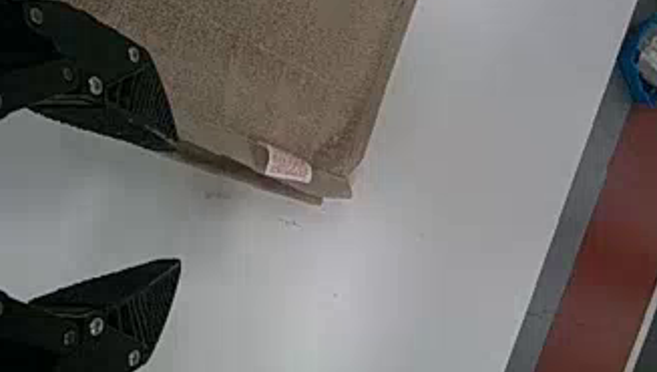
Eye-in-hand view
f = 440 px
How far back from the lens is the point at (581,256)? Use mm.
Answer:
approximately 1917 mm
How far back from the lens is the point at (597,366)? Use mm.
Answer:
approximately 2162 mm
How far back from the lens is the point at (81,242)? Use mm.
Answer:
approximately 220 mm
